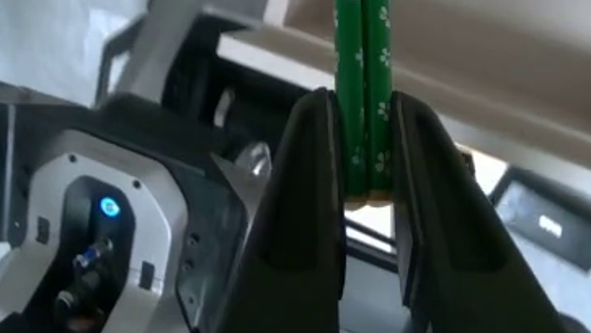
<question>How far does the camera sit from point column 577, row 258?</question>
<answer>91.2 cm</answer>
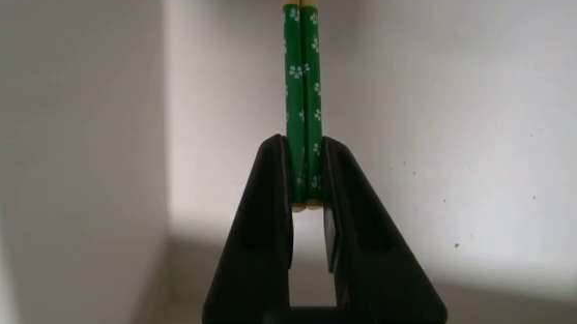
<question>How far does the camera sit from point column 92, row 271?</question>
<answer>18.1 cm</answer>
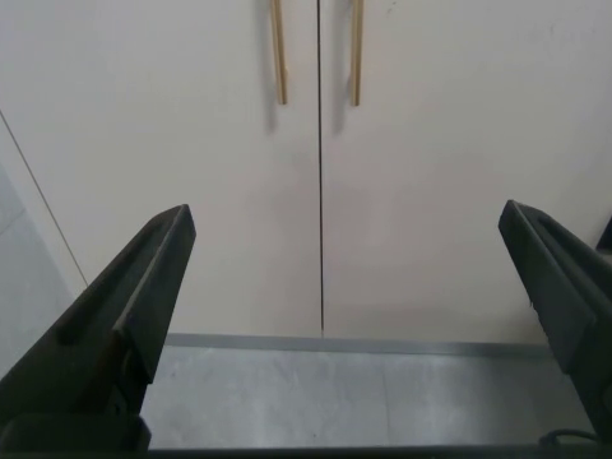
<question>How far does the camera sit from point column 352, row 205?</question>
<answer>57.3 cm</answer>
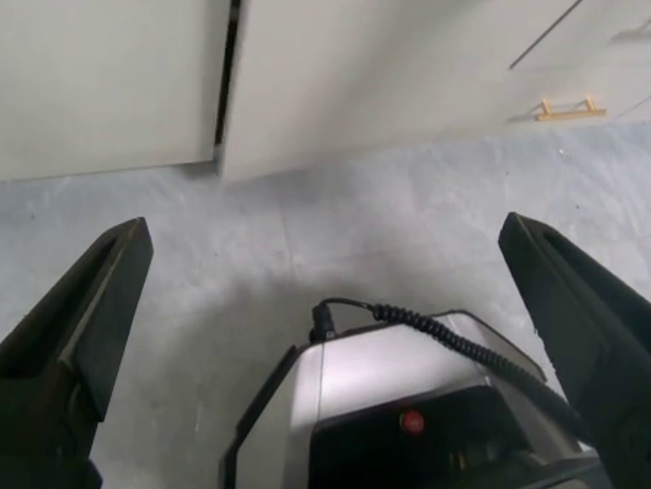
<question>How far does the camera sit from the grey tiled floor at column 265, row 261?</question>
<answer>82.6 cm</answer>
